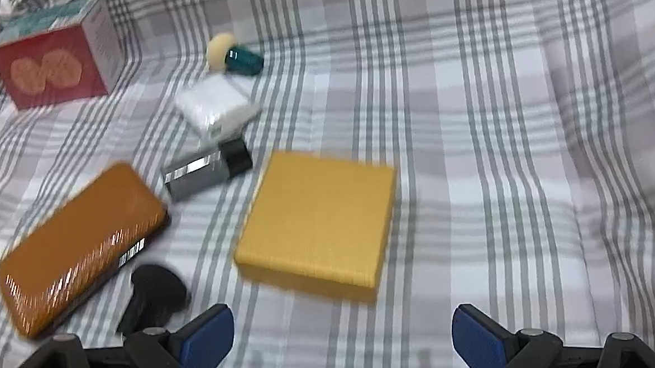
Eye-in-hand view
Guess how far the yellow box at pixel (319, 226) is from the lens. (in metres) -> Roughly 0.245 metres.
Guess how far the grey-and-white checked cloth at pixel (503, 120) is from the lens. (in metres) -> Roughly 0.327 metres.
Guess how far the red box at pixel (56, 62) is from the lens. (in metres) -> Roughly 0.330 metres.
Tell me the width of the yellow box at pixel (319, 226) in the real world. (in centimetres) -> Around 8.7 centimetres across.
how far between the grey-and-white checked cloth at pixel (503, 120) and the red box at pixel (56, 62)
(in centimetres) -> Close to 43.3 centimetres.
